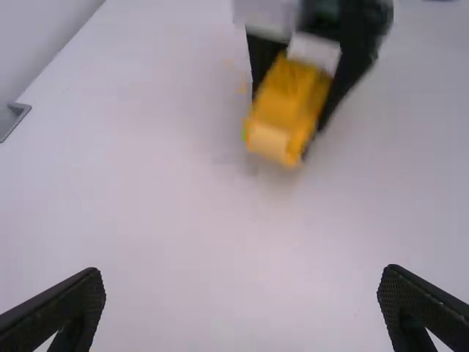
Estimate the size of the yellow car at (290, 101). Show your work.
True span: about 7.9 cm
Edges: (266, 156), (307, 64)
Span in the image = sqrt((307 - 266)^2 + (156 - 64)^2) = 101 px
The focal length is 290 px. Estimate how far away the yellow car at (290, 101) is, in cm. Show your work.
Distance = focal length * true span / span in the image = 290 * 7.9 / 101 = 22.7 cm
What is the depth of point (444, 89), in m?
0.33
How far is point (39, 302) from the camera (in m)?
0.07
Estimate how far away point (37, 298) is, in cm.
7.0
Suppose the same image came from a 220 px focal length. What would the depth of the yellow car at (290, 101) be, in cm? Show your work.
Distance = focal length * true span / span in the image = 220 * 7.9 / 101 = 17.2 cm
